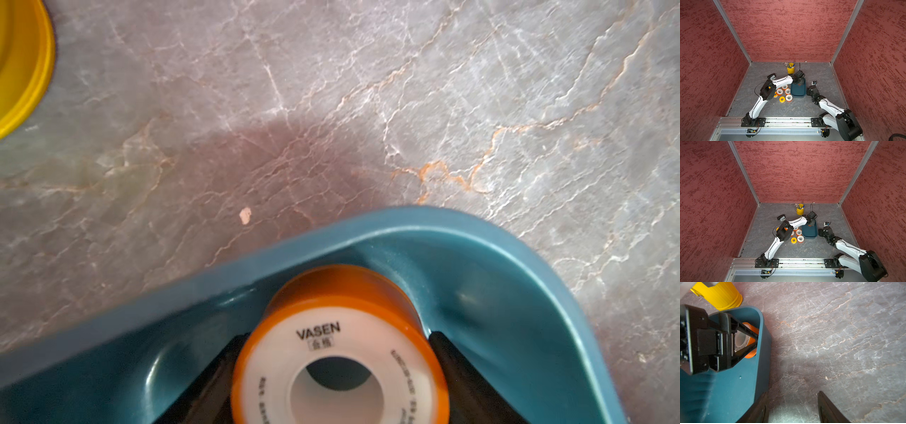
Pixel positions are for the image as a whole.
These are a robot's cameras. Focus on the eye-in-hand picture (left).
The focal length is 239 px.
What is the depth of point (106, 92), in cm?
10.9
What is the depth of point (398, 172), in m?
0.125
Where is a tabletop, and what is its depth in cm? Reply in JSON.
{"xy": [368, 91], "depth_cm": 12.5}
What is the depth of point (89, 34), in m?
0.110
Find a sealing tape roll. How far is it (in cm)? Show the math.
Position in the image: (340, 319)
Endpoints: (244, 344), (429, 344)
Span in pixels = 429 - 244 = 185 px
Real span ≈ 5.2 cm
Distance from the camera = focal length · real span / span in pixels = 239 · 5.2 / 185 = 6.7 cm
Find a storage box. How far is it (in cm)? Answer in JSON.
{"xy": [478, 234], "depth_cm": 5.8}
